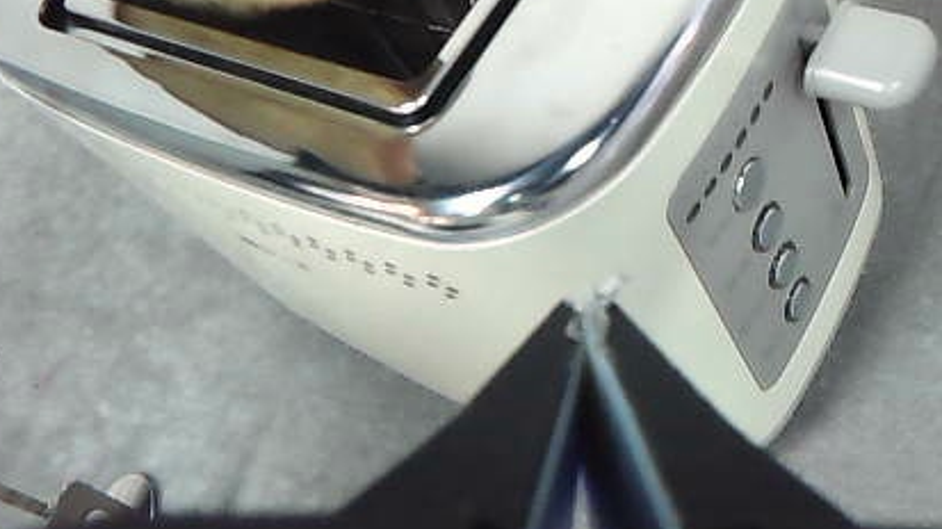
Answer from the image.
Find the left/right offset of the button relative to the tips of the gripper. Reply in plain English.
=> Seen from the wrist camera, the button is offset from the fingertips by 3.7 cm to the right.
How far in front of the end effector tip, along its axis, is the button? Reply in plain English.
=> In the pointing direction, the distance still to close between the jaws and the button is 12.0 cm.
